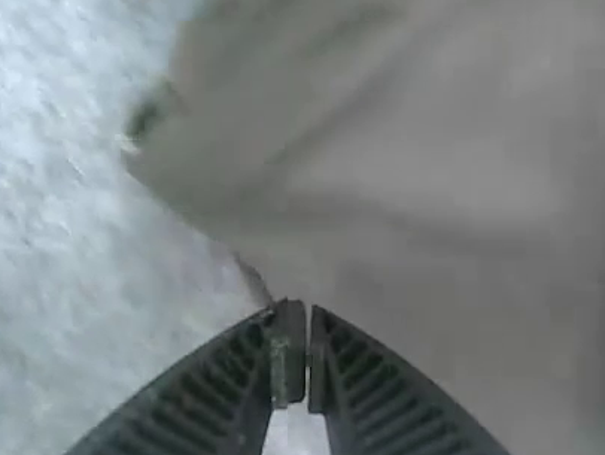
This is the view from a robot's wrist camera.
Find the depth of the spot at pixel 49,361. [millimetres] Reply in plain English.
Seen from the camera, the spot at pixel 49,361 lies at a depth of 193 mm.
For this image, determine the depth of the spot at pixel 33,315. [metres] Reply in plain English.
The spot at pixel 33,315 sits 0.189 m from the camera.
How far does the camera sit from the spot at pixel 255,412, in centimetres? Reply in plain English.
Looking through the camera, the spot at pixel 255,412 is about 11.0 cm away.
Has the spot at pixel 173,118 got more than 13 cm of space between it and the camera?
Yep
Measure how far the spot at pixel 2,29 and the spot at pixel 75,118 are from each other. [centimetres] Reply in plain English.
The Euclidean distance from the spot at pixel 2,29 to the spot at pixel 75,118 measures 2.6 cm.
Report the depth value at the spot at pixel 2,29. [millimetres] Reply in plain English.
From where the picture was taken, the spot at pixel 2,29 is about 167 mm away.
